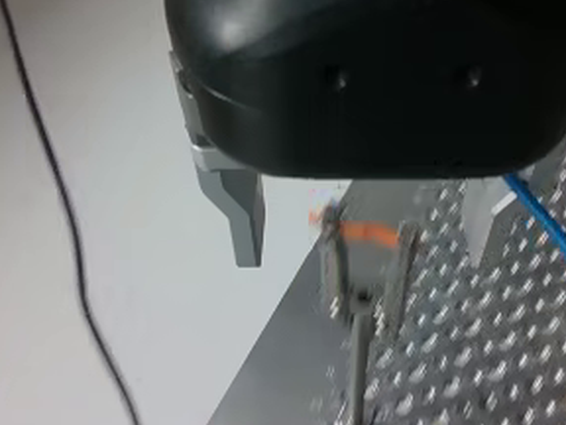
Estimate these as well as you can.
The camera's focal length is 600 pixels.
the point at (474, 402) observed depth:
31.7 cm
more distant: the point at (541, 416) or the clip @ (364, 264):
the clip @ (364, 264)
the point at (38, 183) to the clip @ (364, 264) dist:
26.4 cm
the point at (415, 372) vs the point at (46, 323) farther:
the point at (46, 323)
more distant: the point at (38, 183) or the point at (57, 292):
the point at (38, 183)
